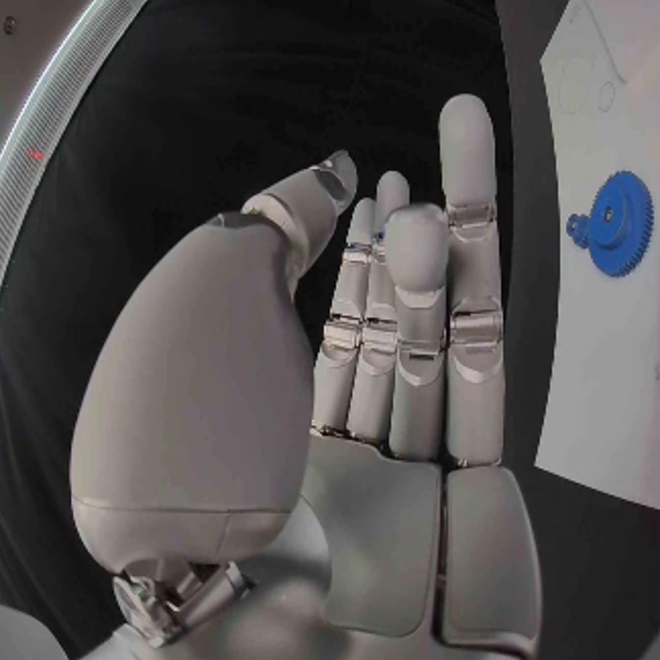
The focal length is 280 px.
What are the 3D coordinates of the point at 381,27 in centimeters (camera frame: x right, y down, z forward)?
(14.0, -54.2, 47.1)

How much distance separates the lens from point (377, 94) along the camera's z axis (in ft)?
1.492

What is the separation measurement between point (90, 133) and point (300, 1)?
74.6 centimetres

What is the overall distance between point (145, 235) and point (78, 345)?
0.972ft

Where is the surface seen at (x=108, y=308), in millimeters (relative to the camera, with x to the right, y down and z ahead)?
(-496, -22, 497)

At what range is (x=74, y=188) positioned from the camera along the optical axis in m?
0.552

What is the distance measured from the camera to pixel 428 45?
44.9cm

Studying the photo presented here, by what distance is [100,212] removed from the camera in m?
0.527

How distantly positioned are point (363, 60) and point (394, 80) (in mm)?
83

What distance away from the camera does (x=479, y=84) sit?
1.393 feet

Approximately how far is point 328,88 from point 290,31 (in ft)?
0.702

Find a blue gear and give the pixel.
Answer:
[622,221]

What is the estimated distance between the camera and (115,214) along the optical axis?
51.9 centimetres

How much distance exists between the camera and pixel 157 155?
1.704ft

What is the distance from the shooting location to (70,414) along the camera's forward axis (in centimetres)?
48.9
